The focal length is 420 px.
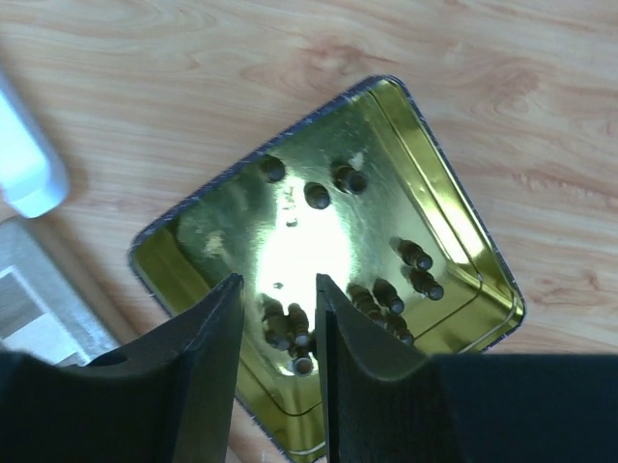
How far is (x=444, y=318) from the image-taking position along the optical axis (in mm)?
298

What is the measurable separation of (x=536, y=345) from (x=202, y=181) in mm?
273

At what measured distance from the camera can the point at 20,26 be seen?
0.748 feet

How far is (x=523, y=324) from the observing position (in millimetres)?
313

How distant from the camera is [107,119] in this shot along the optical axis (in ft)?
0.801

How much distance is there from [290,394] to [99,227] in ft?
0.559

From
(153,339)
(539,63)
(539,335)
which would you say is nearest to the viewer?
(153,339)

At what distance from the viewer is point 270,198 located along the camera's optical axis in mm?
264

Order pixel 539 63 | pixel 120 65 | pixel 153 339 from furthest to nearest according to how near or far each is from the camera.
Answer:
pixel 539 63, pixel 120 65, pixel 153 339

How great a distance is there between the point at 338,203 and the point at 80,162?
16.2cm

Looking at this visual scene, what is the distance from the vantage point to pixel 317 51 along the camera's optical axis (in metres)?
0.254

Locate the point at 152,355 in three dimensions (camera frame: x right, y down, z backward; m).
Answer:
(-0.029, 0.023, -0.076)

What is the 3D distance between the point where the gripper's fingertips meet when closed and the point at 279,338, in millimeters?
106

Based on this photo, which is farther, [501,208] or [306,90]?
[501,208]

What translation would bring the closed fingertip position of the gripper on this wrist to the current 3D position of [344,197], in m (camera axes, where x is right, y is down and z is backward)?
(0.033, -0.041, -0.122)

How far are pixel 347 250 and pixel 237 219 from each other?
7.6cm

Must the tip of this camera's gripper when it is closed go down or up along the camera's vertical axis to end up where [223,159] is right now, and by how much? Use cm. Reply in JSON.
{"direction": "up", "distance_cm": 6.4}

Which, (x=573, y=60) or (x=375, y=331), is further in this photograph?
(x=573, y=60)

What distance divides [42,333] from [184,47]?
0.620ft

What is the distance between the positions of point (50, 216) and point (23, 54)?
0.311 ft

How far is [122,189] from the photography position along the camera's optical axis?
253mm

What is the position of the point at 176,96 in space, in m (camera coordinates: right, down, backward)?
(-0.080, -0.081, -0.247)

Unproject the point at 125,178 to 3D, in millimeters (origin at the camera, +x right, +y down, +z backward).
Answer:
(-114, -33, -253)

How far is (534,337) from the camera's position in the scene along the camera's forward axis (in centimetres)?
31.6

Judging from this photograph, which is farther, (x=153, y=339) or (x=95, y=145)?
(x=95, y=145)

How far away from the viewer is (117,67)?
239 mm

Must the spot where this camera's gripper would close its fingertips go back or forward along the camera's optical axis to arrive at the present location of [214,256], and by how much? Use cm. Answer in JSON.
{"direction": "forward", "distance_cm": 11.7}
